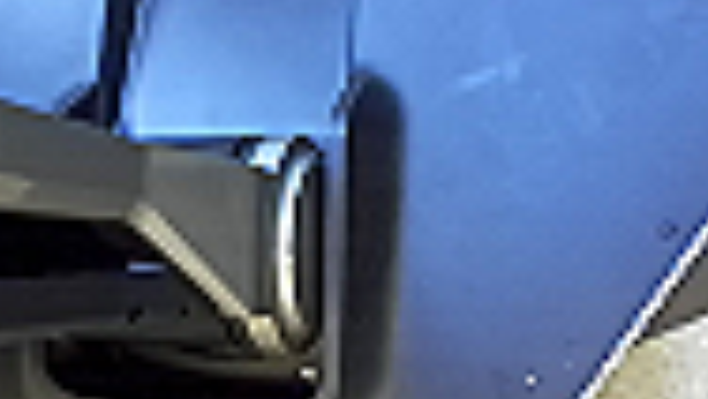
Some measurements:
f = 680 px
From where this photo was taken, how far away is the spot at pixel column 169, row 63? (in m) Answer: around 0.523 m
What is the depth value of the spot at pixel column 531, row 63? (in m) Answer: around 0.424 m
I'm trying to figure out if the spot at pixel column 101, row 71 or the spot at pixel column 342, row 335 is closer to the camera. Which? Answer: the spot at pixel column 342, row 335
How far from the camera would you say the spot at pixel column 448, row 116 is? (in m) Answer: around 0.428 m
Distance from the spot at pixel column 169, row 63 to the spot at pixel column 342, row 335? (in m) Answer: around 0.254 m
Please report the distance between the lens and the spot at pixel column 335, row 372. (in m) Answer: around 0.401 m
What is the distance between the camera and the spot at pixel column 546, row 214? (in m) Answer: around 0.403 m
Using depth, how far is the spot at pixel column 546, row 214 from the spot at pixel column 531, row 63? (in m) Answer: around 0.093 m
